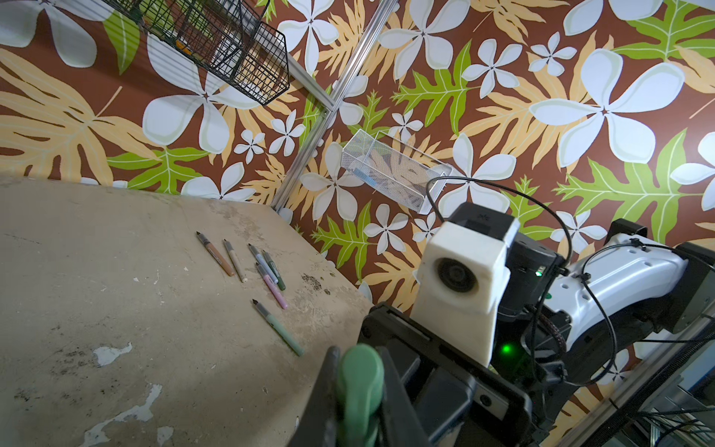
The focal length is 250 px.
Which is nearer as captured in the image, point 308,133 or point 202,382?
point 202,382

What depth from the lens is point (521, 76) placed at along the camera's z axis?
64.6 cm

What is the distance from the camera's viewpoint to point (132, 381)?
0.820 ft

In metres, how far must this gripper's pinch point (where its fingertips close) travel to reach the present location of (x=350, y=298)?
0.59

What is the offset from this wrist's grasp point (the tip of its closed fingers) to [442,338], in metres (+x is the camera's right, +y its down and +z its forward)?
(0.055, 0.018, 0.063)

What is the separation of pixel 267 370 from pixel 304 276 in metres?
0.27

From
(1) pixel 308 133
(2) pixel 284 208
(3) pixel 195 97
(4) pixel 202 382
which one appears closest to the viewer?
(4) pixel 202 382

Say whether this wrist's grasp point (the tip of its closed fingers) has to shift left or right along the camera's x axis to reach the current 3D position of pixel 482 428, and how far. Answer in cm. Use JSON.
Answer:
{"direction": "right", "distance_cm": 7.0}

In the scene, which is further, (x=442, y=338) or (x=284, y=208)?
(x=284, y=208)

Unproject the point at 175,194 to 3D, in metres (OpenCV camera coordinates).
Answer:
(-0.441, -0.060, 0.613)

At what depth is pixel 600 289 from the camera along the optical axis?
267 millimetres

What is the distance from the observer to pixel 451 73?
2.348 feet

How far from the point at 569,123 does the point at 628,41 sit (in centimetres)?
19.1

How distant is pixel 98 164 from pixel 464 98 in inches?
33.29

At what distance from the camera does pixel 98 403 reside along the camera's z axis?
8.79 inches

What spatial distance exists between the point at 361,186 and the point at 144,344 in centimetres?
63.9

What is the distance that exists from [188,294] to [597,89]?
92.7cm

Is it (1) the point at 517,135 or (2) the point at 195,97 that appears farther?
(1) the point at 517,135

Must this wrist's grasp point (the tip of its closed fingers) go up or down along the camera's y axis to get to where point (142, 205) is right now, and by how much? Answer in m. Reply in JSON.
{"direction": "up", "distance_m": 0.079}

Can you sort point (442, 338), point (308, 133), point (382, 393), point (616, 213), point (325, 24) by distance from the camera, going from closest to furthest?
point (382, 393)
point (442, 338)
point (616, 213)
point (325, 24)
point (308, 133)

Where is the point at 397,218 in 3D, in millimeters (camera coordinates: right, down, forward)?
(126, -8, 769)

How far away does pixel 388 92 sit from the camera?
0.79 m

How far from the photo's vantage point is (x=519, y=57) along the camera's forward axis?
0.65m

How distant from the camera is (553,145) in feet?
2.02

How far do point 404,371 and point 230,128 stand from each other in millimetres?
667

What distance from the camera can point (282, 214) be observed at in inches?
37.09

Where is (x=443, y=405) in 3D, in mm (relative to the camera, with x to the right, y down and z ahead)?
(43, 84, 122)
